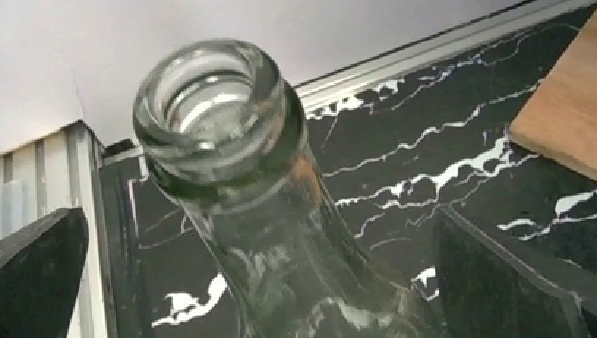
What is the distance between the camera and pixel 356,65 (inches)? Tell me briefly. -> 22.6 inches.
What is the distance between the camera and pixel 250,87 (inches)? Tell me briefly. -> 4.5 inches.
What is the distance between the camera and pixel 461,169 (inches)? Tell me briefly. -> 17.3 inches.
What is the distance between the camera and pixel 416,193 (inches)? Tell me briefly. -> 17.2 inches.
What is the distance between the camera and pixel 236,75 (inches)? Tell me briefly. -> 4.5 inches.
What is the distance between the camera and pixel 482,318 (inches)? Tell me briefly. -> 4.6 inches.
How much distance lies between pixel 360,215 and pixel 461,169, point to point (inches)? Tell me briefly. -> I'd say 3.0 inches.
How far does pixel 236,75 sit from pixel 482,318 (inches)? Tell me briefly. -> I get 2.5 inches.
